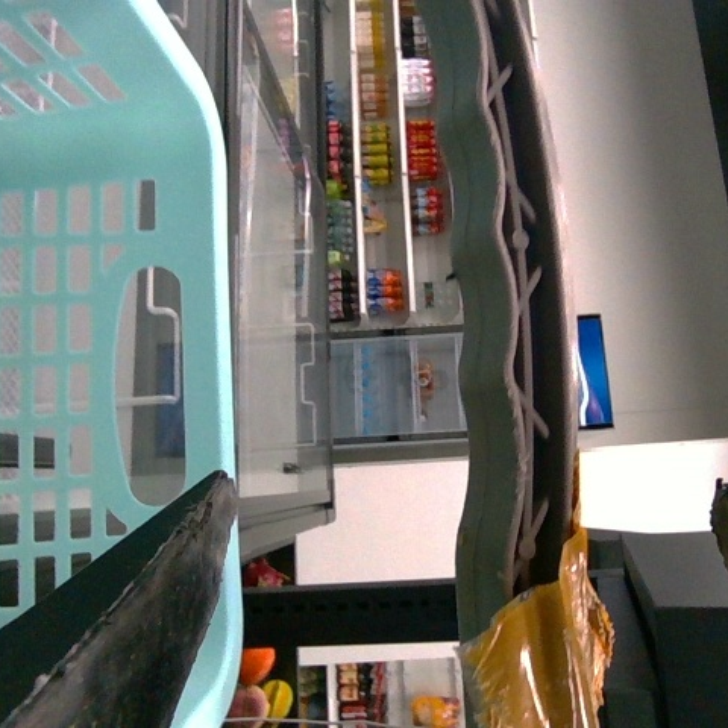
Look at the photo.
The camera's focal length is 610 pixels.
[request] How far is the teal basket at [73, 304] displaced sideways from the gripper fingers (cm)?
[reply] I'd say 17.1 centimeters to the left.
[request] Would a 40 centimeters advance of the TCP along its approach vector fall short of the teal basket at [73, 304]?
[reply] no
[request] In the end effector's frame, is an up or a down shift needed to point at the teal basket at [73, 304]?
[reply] You'd move down.
